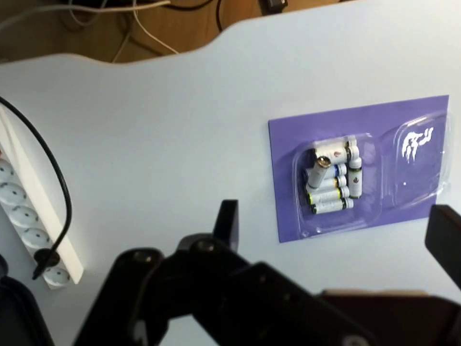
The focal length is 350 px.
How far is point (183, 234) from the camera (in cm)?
65.3
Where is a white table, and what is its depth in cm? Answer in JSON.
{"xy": [175, 144], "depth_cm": 57.9}
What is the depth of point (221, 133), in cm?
58.4
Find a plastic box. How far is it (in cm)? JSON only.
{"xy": [368, 209], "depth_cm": 69.7}
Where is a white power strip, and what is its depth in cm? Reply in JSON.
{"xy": [31, 207], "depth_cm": 55.5}
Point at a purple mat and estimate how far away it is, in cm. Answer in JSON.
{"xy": [285, 226], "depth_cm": 68.3}
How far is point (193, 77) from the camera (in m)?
0.541
